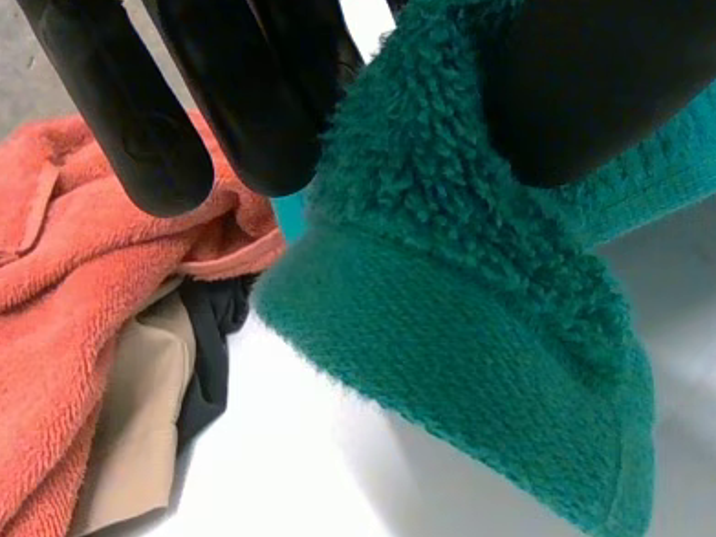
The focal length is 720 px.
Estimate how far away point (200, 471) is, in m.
0.291
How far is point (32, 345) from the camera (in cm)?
29.1
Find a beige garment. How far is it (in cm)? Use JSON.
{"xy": [132, 451], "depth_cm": 29.4}
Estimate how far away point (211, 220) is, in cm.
34.3
